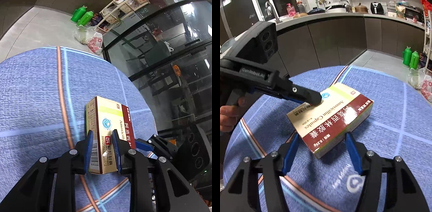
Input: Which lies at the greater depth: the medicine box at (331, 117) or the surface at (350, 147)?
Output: The medicine box at (331, 117).
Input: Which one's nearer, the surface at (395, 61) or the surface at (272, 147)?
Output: The surface at (272, 147).
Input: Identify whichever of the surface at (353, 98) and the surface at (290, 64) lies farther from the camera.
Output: The surface at (290, 64).
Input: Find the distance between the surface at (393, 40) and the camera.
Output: About 117.5 centimetres.
